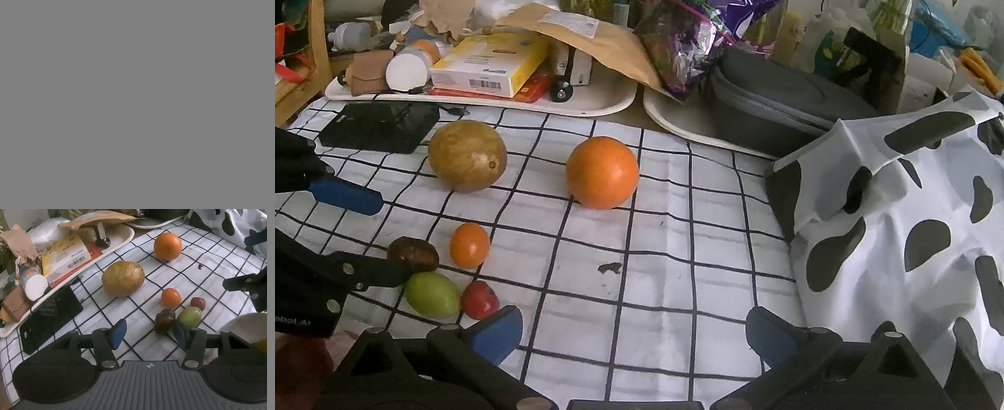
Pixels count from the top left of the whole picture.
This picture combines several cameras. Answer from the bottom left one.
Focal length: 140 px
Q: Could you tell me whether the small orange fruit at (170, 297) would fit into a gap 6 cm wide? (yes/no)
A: yes
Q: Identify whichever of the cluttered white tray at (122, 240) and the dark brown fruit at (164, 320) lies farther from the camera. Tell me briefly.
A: It would be the cluttered white tray.
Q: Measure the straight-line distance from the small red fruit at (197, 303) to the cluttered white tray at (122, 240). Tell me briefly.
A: Approximately 22.5 cm.
